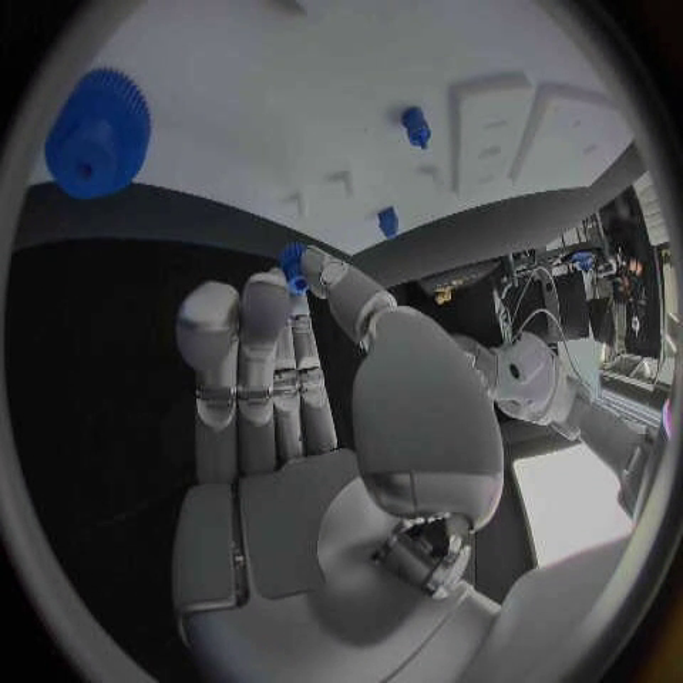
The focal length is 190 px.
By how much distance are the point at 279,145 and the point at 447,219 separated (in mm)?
240

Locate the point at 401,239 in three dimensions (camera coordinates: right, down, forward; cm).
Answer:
(10.5, -13.0, 28.0)

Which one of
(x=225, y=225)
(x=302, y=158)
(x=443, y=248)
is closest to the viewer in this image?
(x=302, y=158)

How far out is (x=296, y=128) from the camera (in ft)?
0.27

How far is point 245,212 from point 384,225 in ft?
0.45

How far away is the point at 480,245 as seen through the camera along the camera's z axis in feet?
1.11

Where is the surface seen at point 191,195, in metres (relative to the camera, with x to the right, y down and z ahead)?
(-0.110, -0.088, 0.104)

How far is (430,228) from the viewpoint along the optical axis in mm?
250

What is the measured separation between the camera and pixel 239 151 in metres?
0.08

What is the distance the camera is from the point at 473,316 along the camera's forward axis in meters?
2.06

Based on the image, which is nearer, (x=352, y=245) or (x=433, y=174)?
(x=433, y=174)

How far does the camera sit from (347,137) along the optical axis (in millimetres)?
94

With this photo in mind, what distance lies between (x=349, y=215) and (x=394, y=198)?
0.05 metres

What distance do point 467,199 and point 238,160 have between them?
0.753 ft

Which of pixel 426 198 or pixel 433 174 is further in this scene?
pixel 426 198

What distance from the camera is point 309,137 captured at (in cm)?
9.0

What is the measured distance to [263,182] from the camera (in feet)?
0.38

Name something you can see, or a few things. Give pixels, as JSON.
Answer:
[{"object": "blue gear", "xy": [97, 131]}]
